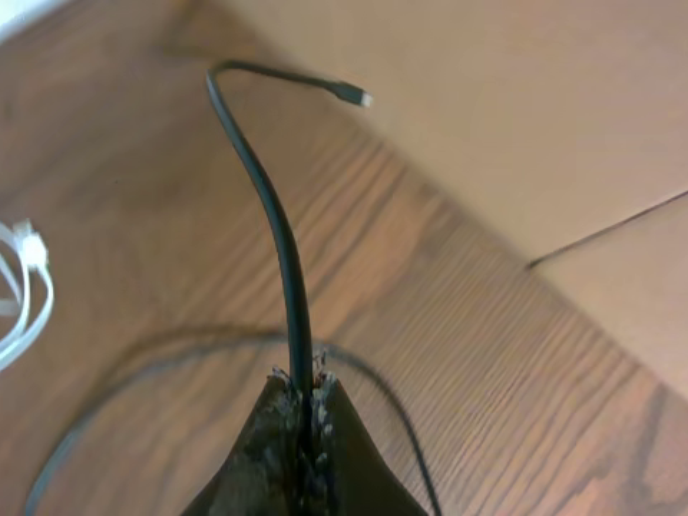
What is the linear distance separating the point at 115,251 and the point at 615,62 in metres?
0.30

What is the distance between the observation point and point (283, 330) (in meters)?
0.31

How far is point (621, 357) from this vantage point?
35.7cm

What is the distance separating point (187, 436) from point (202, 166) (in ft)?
0.60

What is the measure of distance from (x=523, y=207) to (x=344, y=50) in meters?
0.16

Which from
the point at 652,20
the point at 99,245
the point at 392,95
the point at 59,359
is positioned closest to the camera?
the point at 652,20

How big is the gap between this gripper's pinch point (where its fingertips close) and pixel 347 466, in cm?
3.5

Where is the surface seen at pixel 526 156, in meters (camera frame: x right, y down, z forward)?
(0.110, -0.061, 0.294)

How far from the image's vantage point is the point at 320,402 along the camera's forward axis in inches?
3.17

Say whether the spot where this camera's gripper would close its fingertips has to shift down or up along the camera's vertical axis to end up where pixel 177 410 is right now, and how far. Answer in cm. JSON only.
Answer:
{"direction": "down", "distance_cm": 6.0}

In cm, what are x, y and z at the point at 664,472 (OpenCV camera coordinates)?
(21.6, 14.5, 33.7)

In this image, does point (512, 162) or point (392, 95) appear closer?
point (512, 162)

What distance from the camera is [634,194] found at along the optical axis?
266 mm

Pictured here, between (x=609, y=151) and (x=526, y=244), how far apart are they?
0.11 m

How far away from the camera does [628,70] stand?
0.22 metres

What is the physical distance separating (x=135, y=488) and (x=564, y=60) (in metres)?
0.33

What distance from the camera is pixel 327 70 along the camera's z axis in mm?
354

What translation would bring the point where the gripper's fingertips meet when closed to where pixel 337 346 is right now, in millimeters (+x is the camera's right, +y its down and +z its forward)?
(5, 24, 217)

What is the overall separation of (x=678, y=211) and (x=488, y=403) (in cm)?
15.8

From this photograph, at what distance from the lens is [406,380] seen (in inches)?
12.45

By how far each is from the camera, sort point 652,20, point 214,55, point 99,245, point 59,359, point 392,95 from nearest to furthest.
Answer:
point 652,20 → point 59,359 → point 99,245 → point 392,95 → point 214,55

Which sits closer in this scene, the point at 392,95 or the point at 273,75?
the point at 392,95

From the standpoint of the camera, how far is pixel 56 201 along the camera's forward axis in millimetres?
298

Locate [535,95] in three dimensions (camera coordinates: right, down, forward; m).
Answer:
(0.102, -0.088, 0.261)

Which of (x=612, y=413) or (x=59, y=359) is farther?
(x=612, y=413)

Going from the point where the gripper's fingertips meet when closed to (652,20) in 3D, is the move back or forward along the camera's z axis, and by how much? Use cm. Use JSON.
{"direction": "forward", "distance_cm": 10.8}

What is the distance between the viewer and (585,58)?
0.753 feet
